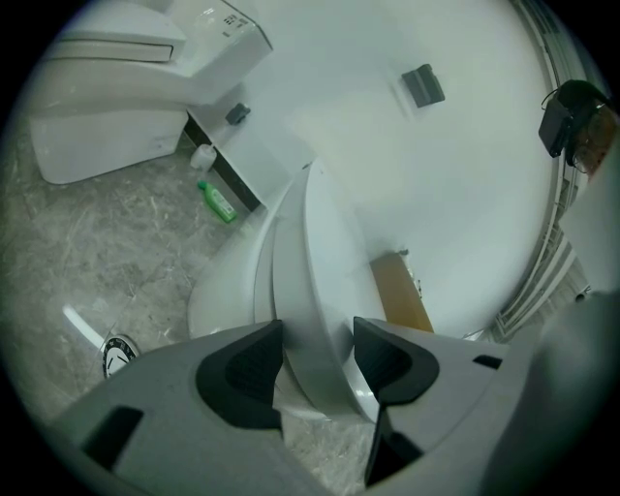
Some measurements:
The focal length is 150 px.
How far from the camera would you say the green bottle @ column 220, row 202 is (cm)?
59.0 centimeters

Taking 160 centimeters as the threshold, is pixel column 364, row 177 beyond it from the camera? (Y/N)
N

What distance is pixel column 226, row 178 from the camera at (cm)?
69.3 centimeters

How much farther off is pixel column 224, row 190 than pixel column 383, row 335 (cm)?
61.5 centimeters

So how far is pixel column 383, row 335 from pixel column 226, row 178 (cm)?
92.5 centimeters

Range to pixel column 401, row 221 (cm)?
77.1 centimeters

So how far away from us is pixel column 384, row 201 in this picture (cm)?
71.2 centimeters

